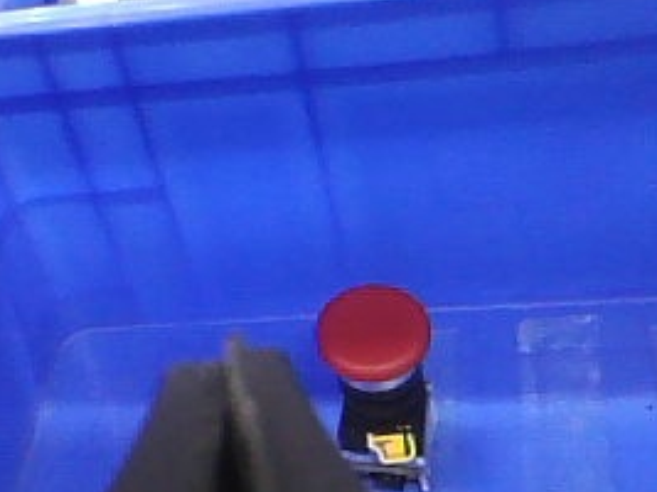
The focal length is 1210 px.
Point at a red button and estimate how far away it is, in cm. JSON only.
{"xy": [372, 328], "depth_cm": 40.3}
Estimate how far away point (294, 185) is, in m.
0.461
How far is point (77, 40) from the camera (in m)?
0.432
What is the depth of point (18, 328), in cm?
49.4
